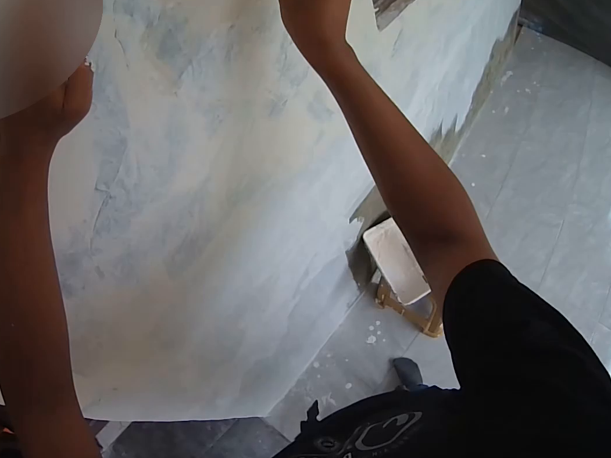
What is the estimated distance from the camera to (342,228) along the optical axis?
0.97m

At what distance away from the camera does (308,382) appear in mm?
1453

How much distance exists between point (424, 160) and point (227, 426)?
155.7 centimetres

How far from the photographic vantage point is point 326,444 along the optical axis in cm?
34.3

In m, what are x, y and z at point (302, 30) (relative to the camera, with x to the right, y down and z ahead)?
(0.000, -0.189, 0.304)

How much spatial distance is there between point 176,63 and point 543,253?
68.12 inches

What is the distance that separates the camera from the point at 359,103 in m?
0.32

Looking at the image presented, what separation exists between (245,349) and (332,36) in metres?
0.78

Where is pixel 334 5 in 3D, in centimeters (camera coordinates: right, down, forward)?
(3.0, -20.6, 28.4)

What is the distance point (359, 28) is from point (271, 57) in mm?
211

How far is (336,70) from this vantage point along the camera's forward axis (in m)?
0.32

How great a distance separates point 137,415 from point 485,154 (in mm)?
1908

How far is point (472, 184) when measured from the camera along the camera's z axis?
1.69m

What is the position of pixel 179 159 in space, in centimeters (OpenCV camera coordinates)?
(-15.2, -8.3, 40.8)

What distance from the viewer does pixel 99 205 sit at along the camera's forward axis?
347mm

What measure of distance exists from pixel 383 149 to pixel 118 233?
0.32 meters

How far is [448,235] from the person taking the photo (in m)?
0.32

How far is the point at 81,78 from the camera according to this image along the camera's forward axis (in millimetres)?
201
